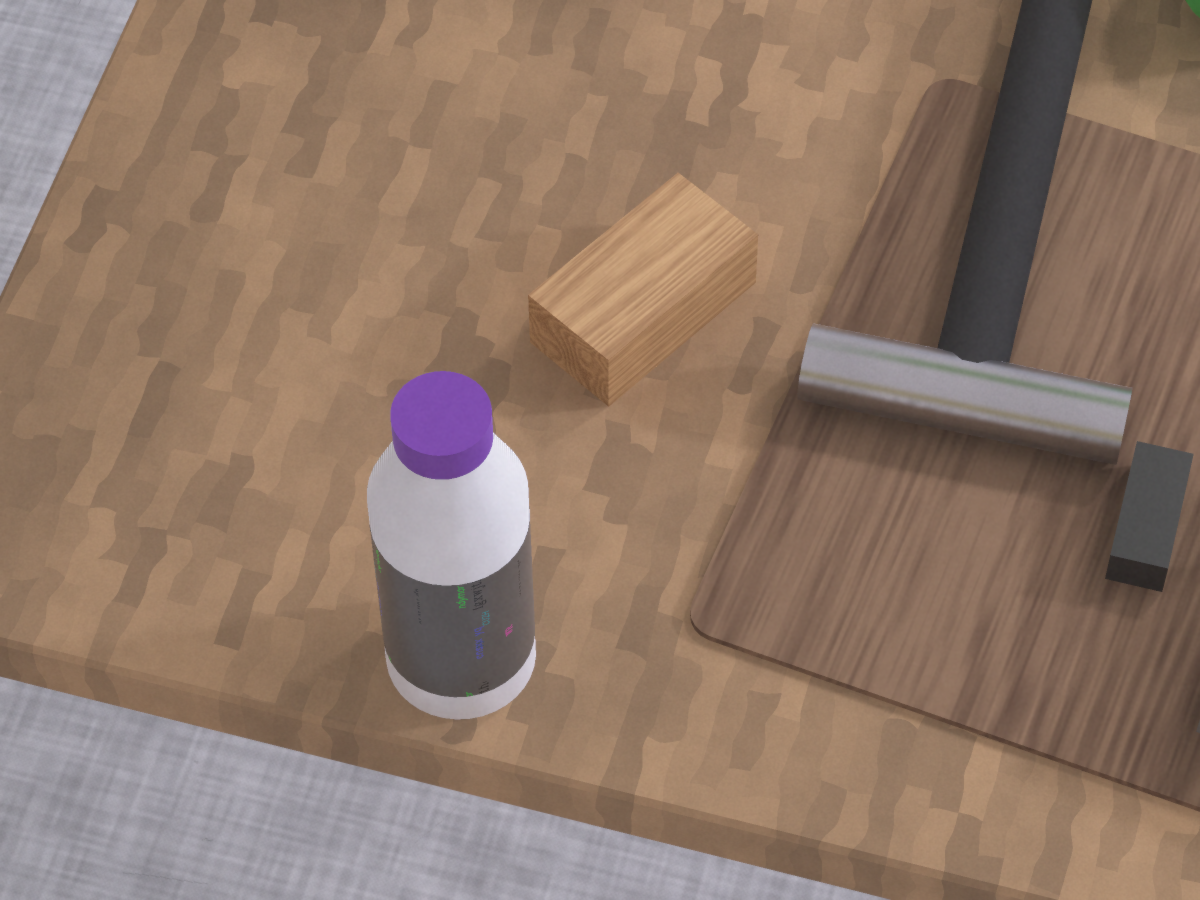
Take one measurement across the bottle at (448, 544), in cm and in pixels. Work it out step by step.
Real size ≈ 4.8 cm
Endpoints: (373, 550), (530, 539)
Size in the image = √((530 − 373)² + (550 − 539)²) = 157 px
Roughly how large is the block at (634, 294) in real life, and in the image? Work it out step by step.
Real size ≈ 8.0 cm
Endpoints: (555, 362), (730, 213)
Size in the image = √((730 − 555)² + (362 − 213)²) = 230 px
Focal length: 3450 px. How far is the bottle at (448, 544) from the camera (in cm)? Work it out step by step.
Distance = focal length × real size / size in the image = 3450 × 4.8 / 157 = 105.5 cm
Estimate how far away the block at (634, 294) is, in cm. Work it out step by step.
Distance = focal length × real size / size in the image = 3450 × 8.0 / 230 = 120.0 cm
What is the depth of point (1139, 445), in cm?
115.7
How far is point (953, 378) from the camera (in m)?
1.160
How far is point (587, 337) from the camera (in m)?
1.170
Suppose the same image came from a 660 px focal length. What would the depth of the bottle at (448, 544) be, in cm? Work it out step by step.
Distance = focal length × real size / size in the image = 660 × 4.8 / 157 = 20.2 cm
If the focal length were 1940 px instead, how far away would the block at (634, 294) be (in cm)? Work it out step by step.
Distance = focal length × real size / size in the image = 1940 × 8.0 / 230 = 67.5 cm
